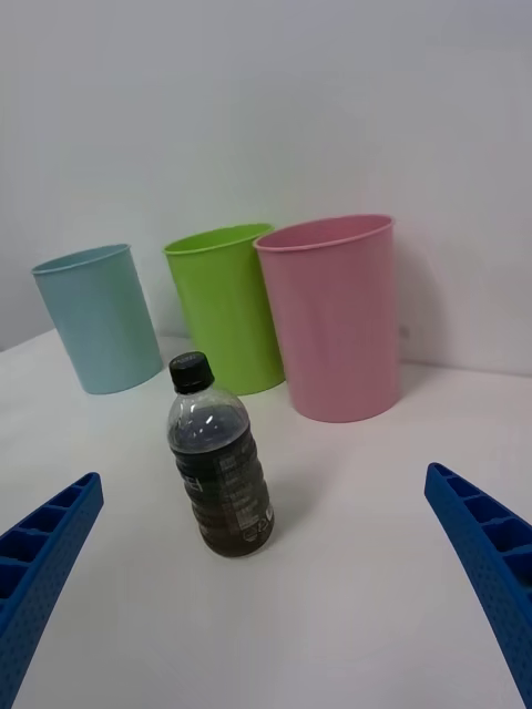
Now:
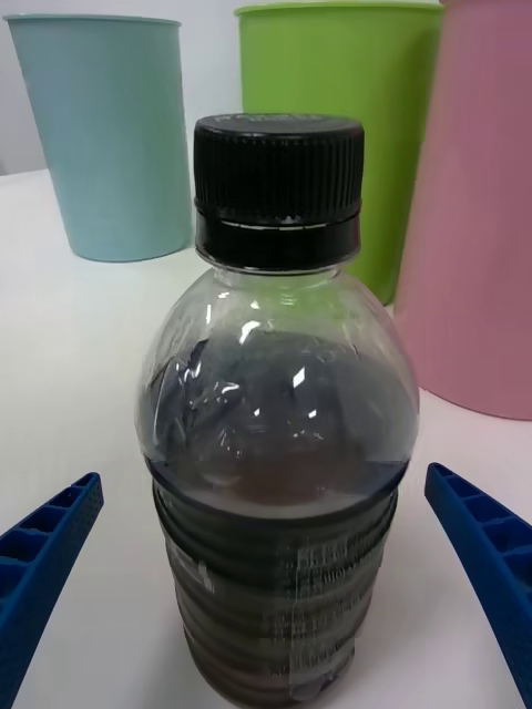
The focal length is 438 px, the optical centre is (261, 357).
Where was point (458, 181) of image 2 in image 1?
[283, 317]
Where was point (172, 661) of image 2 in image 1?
[200, 553]
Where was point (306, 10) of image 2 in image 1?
[197, 252]
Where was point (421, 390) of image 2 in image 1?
[308, 419]
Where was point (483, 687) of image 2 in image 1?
[326, 526]
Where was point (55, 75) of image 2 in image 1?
[66, 295]
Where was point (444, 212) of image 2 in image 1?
[284, 330]
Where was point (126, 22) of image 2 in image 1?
[102, 259]
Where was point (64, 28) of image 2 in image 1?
[69, 271]
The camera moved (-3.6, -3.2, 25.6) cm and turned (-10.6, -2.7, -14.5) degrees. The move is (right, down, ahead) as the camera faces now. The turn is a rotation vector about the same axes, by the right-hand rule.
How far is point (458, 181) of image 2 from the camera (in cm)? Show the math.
Same point in image 1: (283, 317)
Lens distortion: small
Corrected for the turn = (283, 317) rotated by (10.6, 2.7, 14.5) degrees = (325, 243)
Shift in x = 325 - 458 = -133 px
Pixels from centre = 325 - 261 = 64 px
Depth = (focal length * move right - pixels from centre * move ahead) / shift = (438 * (-3.6) - 64 * 25.6) / (-133) = (-1576.8 - 1638.4) / (-133) = -3215.2 / (-133) = 24.2 cm
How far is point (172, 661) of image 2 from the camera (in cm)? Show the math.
Same point in image 1: (200, 553)
Lens distortion: too large to triangulate
Depth ~ 16.7 cm
